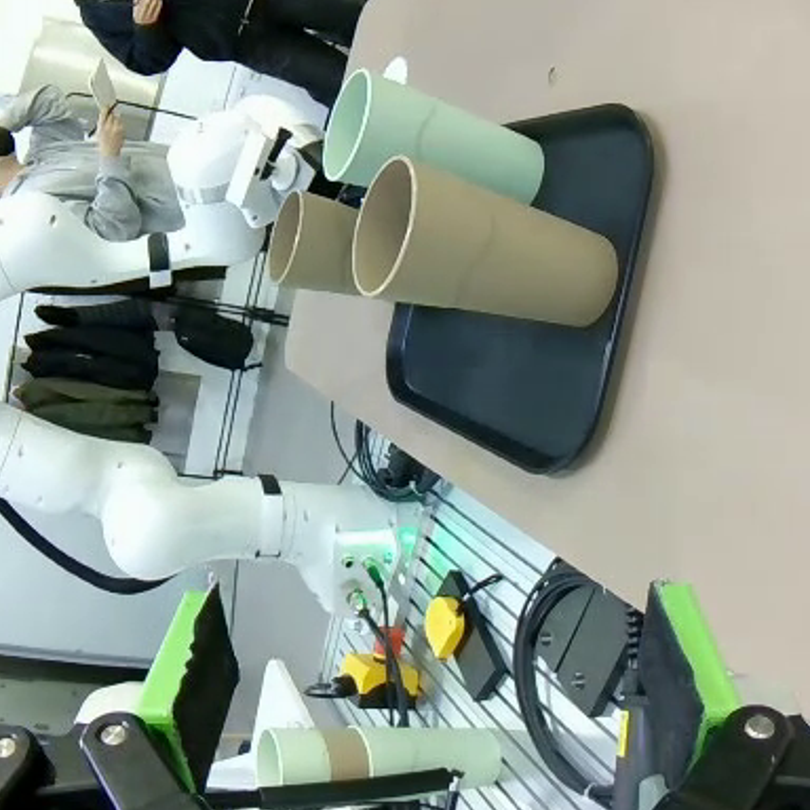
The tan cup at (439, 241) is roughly 7 centimetres across.
